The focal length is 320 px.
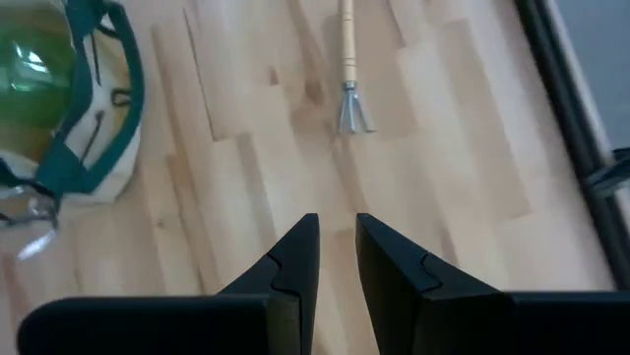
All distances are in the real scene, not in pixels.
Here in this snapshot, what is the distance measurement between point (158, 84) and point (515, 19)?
16.21 inches

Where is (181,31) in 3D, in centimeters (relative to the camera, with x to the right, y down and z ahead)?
(-15.4, -17.0, 37.3)

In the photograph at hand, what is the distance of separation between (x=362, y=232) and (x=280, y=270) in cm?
3.6

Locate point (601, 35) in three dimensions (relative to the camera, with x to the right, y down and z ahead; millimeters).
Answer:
(317, -156, 350)

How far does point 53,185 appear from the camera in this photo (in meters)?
0.27

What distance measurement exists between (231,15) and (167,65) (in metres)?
0.10

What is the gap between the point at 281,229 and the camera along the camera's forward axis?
347 mm

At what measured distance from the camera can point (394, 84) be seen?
358mm

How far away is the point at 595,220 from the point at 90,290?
54.7cm

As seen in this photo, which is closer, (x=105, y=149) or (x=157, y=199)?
(x=105, y=149)

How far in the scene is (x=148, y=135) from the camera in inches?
14.30

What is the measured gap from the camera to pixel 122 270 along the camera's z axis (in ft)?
1.15

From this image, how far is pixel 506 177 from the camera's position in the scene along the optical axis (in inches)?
13.51

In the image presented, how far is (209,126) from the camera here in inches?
14.22

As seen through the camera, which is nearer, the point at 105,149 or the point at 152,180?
the point at 105,149

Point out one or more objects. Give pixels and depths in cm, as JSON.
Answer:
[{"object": "bag", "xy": [79, 108], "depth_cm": 27.3}]

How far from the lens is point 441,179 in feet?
1.14
